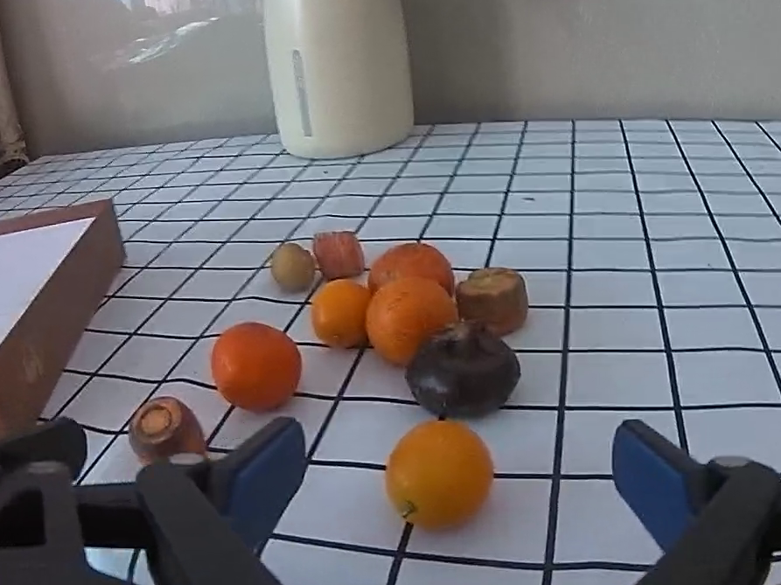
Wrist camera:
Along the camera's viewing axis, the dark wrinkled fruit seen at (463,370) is 0.25 m out.
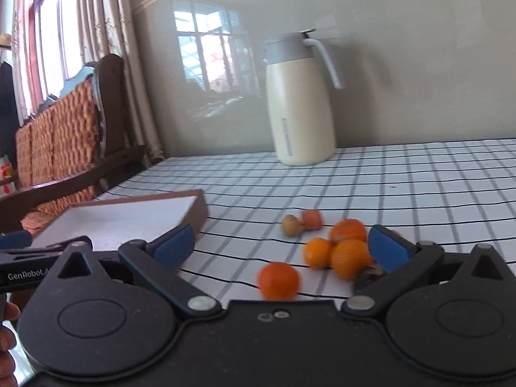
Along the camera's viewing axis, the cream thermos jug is 0.53 m out.
